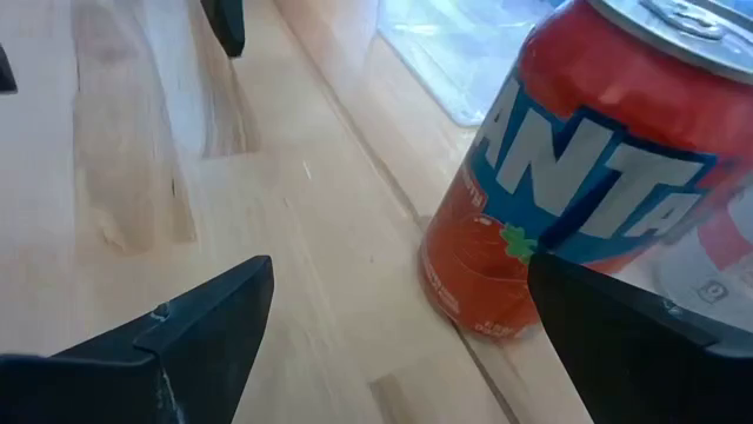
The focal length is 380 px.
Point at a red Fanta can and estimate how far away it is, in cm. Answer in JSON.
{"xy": [610, 151], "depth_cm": 9.1}
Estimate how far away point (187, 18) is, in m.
0.274
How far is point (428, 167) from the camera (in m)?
0.224
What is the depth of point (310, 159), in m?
0.207
